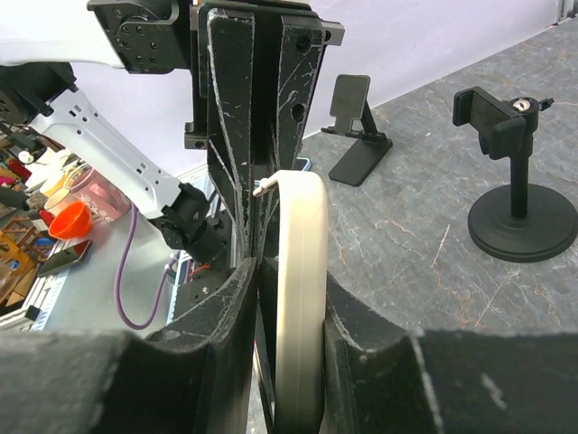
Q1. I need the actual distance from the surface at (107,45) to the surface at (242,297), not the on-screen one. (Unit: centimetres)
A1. 28.0 centimetres

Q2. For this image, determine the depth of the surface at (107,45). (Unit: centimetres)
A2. 28.6 centimetres

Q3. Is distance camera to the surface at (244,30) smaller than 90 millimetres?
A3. No

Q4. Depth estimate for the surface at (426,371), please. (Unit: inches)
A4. 1.4 inches

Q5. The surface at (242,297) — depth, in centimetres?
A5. 10.3 centimetres

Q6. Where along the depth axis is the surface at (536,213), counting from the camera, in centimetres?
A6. 41.2 centimetres

